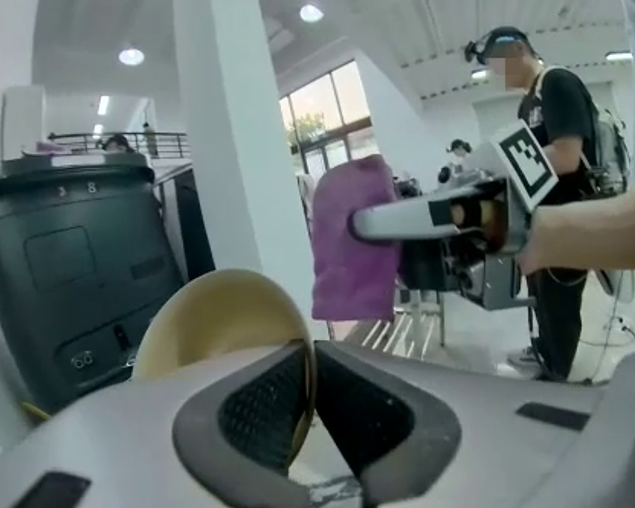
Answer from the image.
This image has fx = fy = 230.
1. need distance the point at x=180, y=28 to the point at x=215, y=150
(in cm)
50.8
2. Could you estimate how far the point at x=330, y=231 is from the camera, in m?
0.178
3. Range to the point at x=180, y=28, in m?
0.477
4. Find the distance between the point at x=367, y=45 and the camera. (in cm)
184.4
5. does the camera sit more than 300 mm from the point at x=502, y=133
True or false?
False
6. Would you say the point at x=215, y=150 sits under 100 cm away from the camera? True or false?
True
